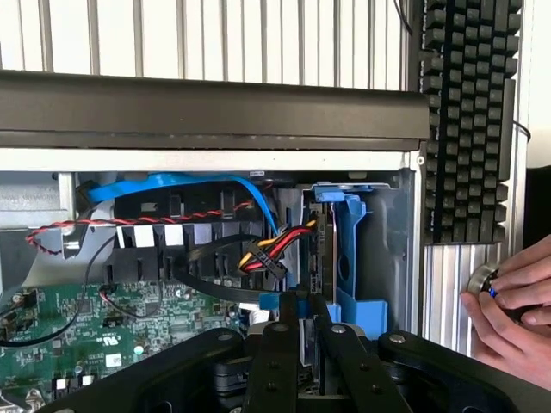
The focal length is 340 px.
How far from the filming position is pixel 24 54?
0.982ft

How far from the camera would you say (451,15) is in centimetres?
35.0

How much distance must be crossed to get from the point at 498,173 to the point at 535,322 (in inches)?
6.57

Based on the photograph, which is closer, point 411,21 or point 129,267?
point 129,267

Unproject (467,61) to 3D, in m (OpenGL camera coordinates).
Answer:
(0.204, 0.158, -0.356)

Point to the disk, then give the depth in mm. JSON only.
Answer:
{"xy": [325, 258], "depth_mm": 211}

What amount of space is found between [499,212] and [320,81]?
250mm

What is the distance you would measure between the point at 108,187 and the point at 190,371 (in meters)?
0.126

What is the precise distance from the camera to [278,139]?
0.181m

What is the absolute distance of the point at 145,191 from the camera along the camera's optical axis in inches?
9.16

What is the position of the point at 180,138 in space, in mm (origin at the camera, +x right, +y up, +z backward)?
(-48, 36, -170)

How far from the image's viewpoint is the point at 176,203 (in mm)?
229

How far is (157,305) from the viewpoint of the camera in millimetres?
320

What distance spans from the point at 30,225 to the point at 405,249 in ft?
0.810

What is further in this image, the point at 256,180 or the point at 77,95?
the point at 256,180

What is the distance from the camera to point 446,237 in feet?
1.191

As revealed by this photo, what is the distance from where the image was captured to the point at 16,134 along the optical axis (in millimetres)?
155

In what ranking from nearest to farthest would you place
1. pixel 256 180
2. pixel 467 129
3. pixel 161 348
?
pixel 256 180, pixel 161 348, pixel 467 129
